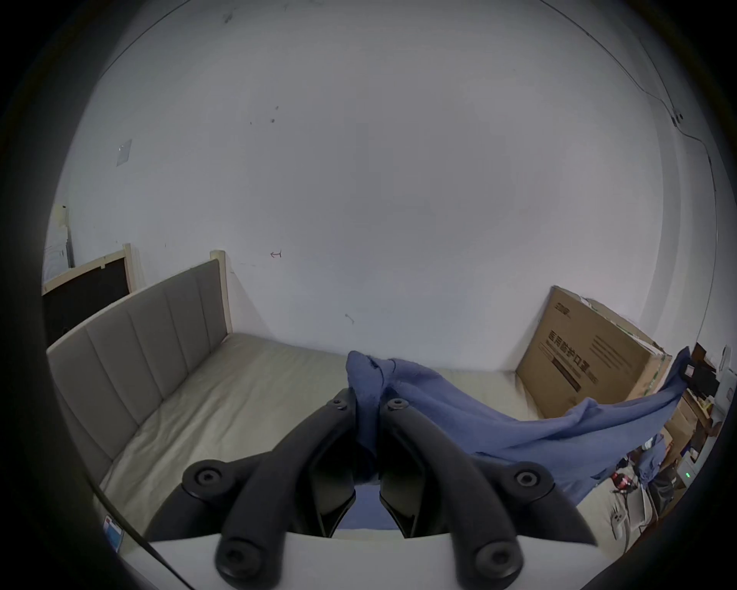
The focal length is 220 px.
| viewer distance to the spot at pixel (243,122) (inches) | 23.9 |
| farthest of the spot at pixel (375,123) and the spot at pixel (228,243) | spot at pixel (228,243) |
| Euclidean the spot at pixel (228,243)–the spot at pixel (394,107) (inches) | 33.8 |
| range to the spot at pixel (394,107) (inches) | 23.3 |
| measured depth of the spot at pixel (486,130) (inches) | 23.3 |
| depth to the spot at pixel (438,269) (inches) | 31.9 |
